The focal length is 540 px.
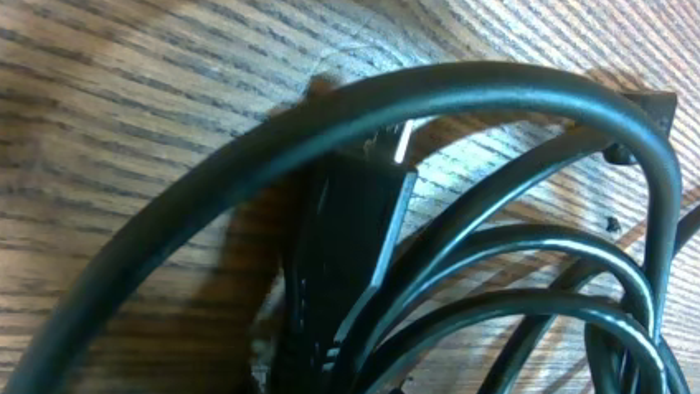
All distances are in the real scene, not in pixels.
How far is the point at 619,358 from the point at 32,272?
5.35 inches

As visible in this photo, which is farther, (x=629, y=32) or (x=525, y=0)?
(x=629, y=32)

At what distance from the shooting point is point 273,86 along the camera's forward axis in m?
0.072

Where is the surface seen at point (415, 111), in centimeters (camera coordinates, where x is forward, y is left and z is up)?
(6.7, -0.8, 1.0)

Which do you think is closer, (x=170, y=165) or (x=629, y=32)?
(x=170, y=165)

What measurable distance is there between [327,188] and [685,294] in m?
0.185

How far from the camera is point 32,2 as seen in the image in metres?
0.053

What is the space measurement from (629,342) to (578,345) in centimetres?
4.3

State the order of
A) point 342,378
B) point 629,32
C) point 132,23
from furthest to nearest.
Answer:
point 629,32, point 342,378, point 132,23

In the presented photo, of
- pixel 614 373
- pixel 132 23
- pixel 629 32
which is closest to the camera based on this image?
pixel 132 23

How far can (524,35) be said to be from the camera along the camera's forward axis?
97 mm

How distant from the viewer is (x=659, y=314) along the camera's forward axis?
131mm

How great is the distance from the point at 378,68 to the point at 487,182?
1.23 inches

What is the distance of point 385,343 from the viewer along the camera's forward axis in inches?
3.90

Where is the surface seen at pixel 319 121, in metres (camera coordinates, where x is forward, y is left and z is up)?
(0.063, 0.004, 0.009)

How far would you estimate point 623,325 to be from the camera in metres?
0.125

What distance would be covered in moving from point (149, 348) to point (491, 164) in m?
0.070

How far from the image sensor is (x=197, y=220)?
63 millimetres

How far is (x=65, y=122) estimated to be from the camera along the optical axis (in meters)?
0.059

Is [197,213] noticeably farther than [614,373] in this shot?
No

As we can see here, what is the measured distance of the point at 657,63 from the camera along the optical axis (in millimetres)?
126

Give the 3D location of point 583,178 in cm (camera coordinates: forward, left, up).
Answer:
(12.8, -5.4, 0.4)
